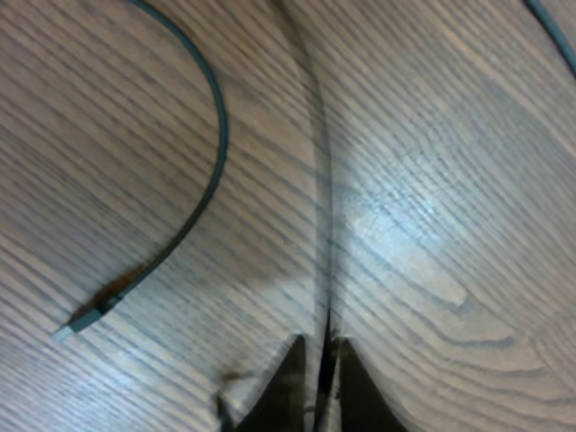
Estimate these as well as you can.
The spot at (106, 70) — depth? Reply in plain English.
Depth: 17.4 centimeters.

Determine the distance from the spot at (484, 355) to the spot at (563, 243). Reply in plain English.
Estimated: 7.5 centimeters.

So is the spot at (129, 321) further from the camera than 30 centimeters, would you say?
no

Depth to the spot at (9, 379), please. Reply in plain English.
Depth: 20.0 centimeters.

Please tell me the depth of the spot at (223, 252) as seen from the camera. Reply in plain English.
Somewhere near 19.1 centimeters.

